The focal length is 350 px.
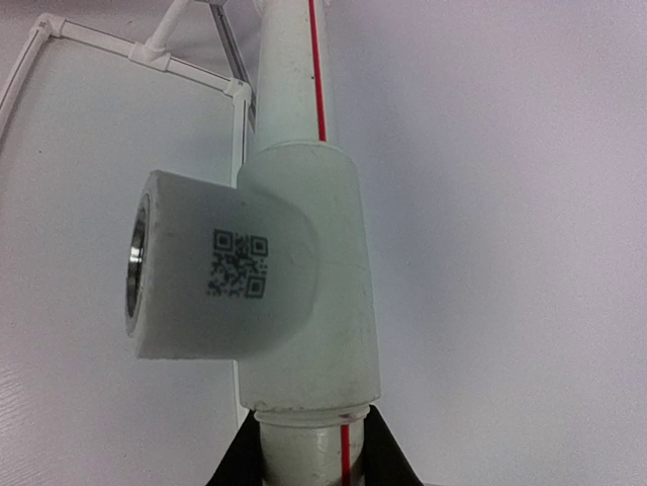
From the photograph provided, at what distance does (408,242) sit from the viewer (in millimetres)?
521

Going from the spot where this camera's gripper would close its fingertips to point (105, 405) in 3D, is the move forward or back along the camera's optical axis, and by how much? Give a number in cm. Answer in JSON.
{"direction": "forward", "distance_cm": 23.8}

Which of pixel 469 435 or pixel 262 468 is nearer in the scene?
pixel 262 468

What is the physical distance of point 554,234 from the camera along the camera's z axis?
37.1 centimetres

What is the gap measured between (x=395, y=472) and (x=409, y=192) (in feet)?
1.54

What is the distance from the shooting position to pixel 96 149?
401mm

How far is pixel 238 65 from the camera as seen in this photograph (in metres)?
0.63

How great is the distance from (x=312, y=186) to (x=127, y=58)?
0.56m

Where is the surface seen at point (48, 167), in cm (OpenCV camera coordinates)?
(-34.4, -9.7, 34.8)

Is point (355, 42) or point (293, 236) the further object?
point (355, 42)

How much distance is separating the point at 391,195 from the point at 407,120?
0.12m

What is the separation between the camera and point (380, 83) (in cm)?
48.1

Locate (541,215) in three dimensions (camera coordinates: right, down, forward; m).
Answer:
(0.285, -0.036, 0.378)

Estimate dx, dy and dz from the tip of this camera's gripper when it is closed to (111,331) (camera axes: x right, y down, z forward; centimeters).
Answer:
(-25.1, 5.5, 27.1)

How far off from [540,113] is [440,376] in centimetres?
38.0

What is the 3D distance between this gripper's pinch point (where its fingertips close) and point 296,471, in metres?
0.03

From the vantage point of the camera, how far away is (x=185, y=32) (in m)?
0.56

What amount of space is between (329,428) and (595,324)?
1.403ft

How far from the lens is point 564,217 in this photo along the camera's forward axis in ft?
1.17

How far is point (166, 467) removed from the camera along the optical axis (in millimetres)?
354

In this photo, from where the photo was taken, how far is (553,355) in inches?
13.66

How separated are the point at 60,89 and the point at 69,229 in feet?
0.70

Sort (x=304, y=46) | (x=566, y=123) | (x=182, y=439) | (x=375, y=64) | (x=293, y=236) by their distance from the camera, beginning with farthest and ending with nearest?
(x=375, y=64)
(x=182, y=439)
(x=566, y=123)
(x=304, y=46)
(x=293, y=236)

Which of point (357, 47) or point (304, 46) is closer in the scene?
point (304, 46)

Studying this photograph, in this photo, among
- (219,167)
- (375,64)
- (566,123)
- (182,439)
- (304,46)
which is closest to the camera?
(304,46)

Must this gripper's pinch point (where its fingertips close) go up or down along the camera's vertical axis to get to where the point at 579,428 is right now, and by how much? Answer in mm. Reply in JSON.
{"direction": "down", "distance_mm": 149}

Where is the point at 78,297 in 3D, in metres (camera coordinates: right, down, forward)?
(-0.284, 0.064, 0.346)
